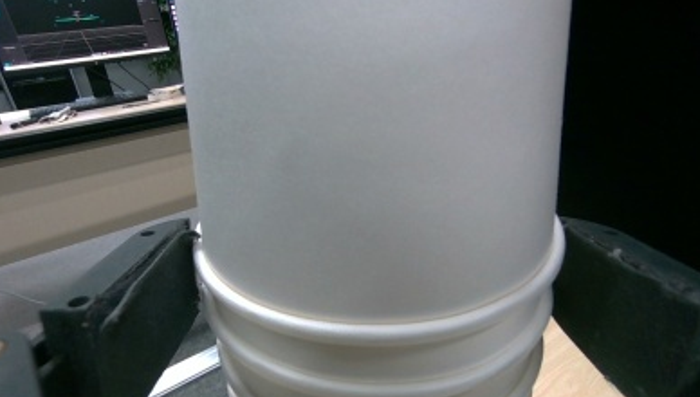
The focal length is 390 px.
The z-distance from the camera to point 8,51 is 143 centimeters.
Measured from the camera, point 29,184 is 117 centimeters away.
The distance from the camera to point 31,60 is 148 centimeters.
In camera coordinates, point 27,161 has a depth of 115 centimeters.
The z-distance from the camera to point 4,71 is 145 centimeters.
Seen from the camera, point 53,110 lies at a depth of 142 centimeters.
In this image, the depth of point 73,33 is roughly 154 centimeters.
